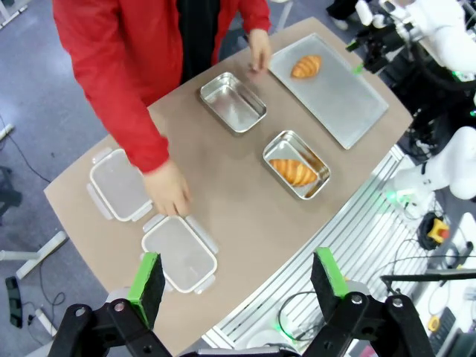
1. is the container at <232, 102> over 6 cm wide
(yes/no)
Yes
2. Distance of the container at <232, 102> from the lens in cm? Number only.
79.5
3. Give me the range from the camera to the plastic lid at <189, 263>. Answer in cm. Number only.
66.3
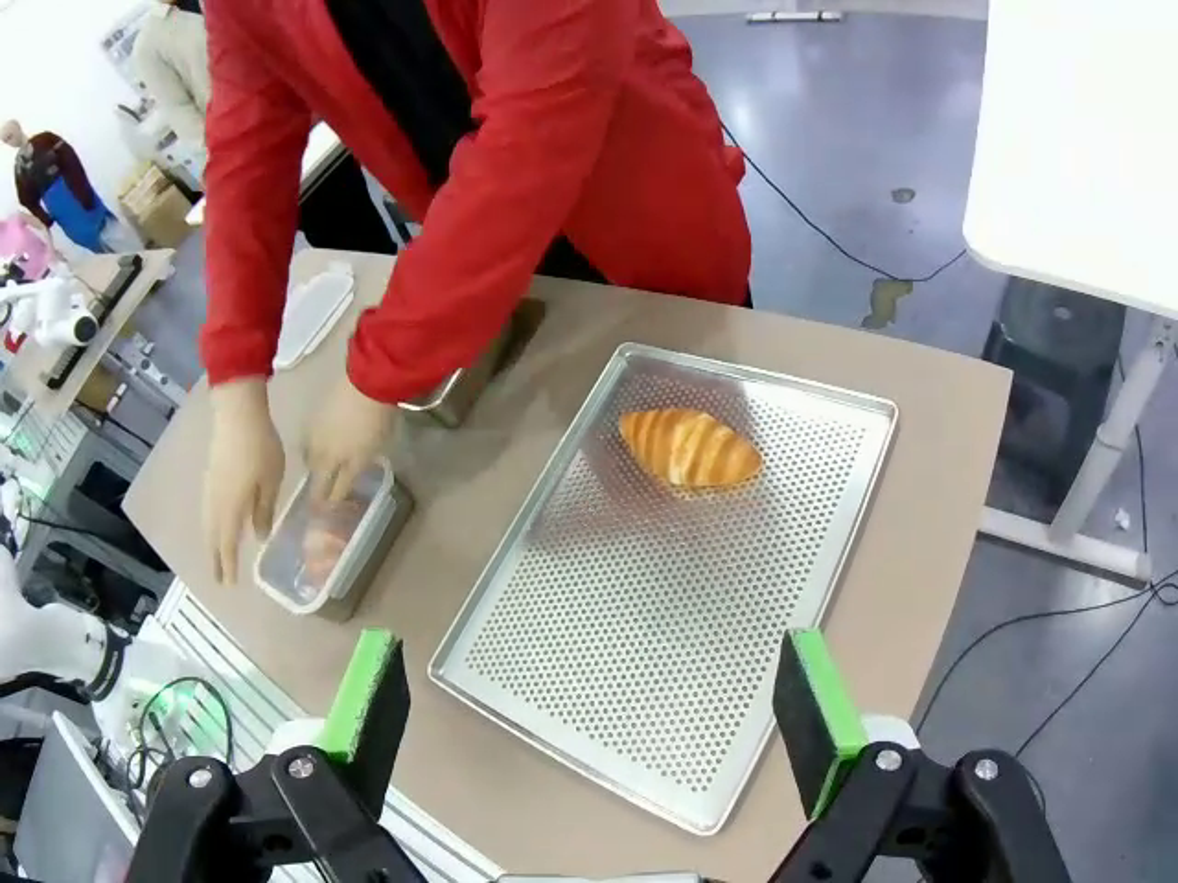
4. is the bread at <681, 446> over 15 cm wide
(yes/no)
No
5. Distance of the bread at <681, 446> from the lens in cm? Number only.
58.8
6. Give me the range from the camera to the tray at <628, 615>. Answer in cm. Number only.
56.9
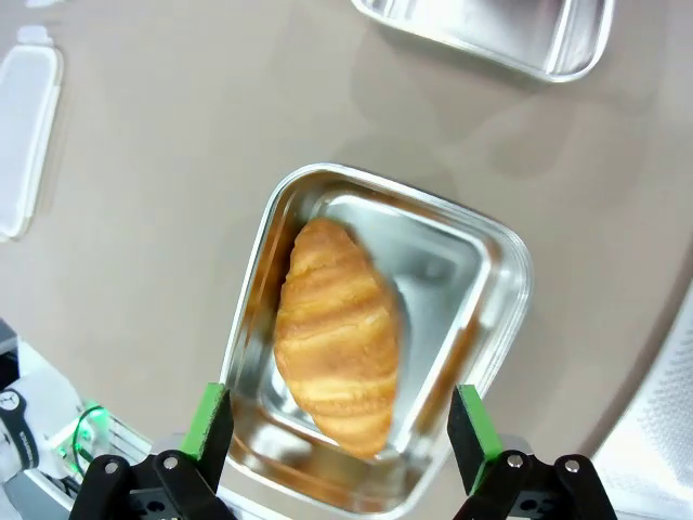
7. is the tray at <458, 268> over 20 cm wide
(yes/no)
No
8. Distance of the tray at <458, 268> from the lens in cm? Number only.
21.6
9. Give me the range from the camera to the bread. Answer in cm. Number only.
19.7
